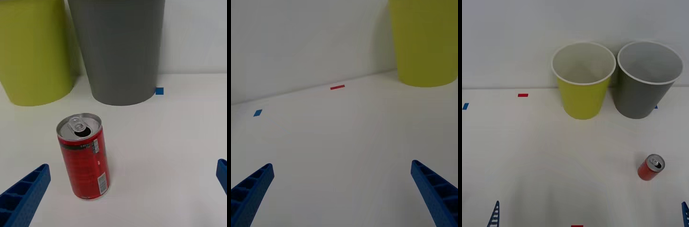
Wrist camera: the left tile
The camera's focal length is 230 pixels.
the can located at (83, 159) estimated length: 0.11 metres
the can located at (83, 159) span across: 0.05 metres
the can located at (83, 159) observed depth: 0.25 metres
